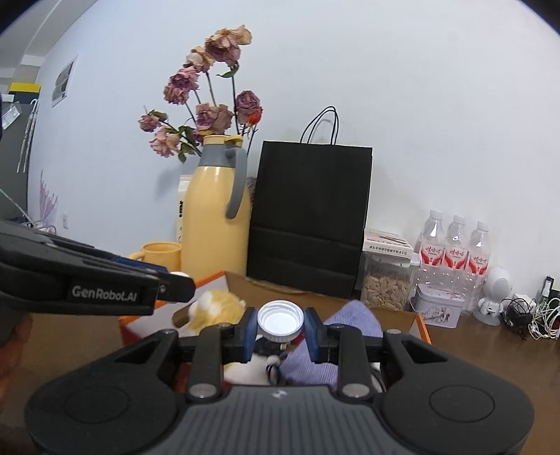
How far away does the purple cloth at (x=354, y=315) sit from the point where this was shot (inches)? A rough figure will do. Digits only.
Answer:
11
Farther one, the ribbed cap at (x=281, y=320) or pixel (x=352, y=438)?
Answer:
ribbed cap at (x=281, y=320)
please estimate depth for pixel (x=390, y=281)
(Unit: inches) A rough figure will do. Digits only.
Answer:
19
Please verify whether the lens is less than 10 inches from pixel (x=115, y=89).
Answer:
No.
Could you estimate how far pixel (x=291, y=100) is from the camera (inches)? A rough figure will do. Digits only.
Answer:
24
